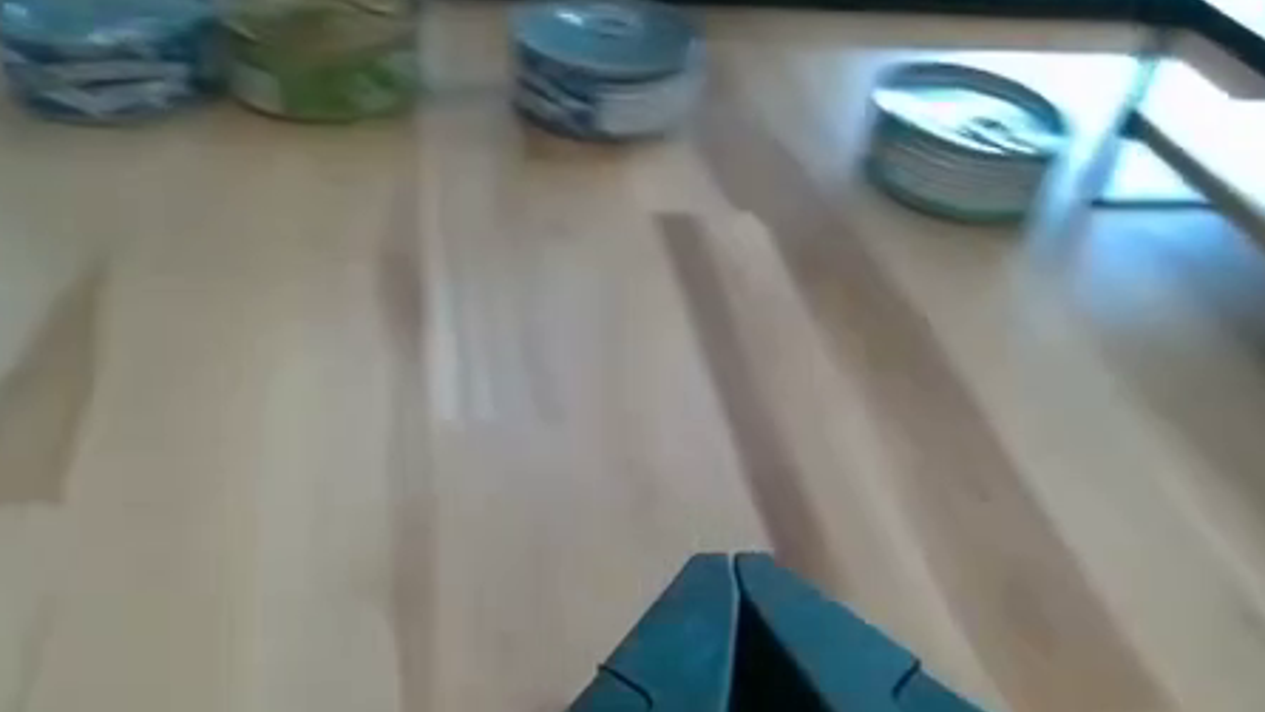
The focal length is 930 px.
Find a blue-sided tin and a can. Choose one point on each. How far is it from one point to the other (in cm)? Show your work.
Blue-sided tin: at (100, 29), depth ~ 35.5 cm
Can: at (319, 24), depth ~ 38.3 cm
Offset across the image ~ 7.6 cm
Depth offset = 38.3 - 35.5 = 2.8 cm
Straight-line distance = sqrt(offset across the image**2 + depth offset**2) = sqrt(7.6**2 + 2.8**2) = 8.1 cm
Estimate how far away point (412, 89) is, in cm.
40.4
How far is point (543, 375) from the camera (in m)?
0.291
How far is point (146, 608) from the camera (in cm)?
21.6
